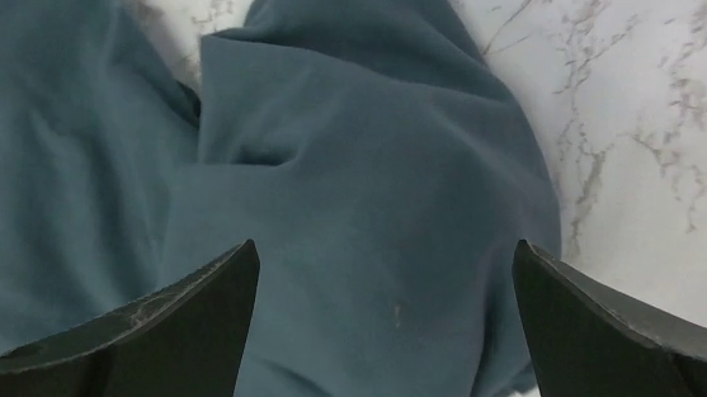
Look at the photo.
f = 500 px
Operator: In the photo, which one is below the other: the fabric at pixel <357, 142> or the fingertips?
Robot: the fingertips
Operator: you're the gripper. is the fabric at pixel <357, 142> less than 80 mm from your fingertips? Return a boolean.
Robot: true
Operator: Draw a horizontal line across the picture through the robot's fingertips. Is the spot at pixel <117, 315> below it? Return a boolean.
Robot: true
